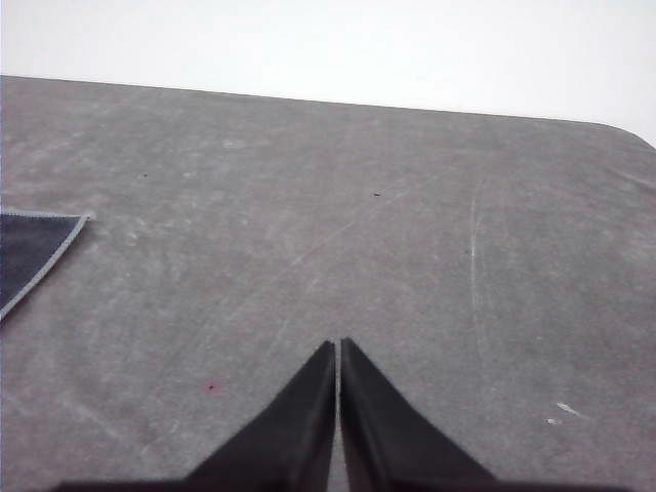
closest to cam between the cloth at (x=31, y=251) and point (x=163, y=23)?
the cloth at (x=31, y=251)

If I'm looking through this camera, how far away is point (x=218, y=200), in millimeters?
approx. 422mm

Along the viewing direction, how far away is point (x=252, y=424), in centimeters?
approx. 8.1cm

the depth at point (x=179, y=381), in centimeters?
approx. 25.1cm

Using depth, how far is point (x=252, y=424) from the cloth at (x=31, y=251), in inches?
approx. 13.0in

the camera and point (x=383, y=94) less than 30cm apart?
no

